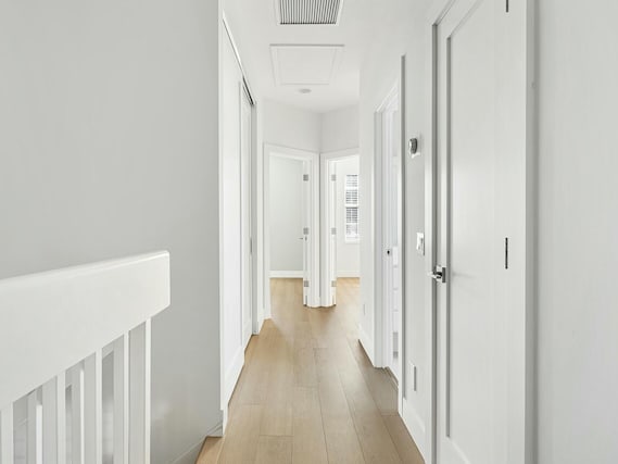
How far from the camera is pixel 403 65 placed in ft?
8.13

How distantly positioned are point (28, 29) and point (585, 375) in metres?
2.40

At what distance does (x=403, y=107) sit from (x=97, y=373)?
2.22 metres

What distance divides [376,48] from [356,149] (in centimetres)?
196

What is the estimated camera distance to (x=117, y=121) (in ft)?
6.62

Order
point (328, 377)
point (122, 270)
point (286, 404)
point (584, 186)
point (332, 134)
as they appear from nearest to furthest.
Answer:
point (122, 270) → point (584, 186) → point (286, 404) → point (328, 377) → point (332, 134)

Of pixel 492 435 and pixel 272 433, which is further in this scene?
pixel 272 433

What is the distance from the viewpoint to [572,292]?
99 centimetres

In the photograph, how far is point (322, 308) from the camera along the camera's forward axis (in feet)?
18.3

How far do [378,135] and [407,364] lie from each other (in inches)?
71.6

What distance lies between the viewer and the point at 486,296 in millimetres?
1478

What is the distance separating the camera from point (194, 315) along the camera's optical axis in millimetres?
2134

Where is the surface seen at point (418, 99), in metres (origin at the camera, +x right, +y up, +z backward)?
(0.56, 0.68, -2.23)

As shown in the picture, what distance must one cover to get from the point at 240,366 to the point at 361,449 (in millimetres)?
1292

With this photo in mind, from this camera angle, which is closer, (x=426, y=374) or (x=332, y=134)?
(x=426, y=374)

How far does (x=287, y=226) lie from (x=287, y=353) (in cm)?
484

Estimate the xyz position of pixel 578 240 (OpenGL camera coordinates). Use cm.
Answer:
(59, -2, -97)

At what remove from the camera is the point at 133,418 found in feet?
2.79

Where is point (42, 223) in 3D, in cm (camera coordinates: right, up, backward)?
(-125, 4, -197)

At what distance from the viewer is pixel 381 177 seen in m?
3.50

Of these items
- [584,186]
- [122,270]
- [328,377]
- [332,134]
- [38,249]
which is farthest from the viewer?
[332,134]

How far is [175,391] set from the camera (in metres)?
2.05

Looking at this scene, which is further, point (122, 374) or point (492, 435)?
point (492, 435)
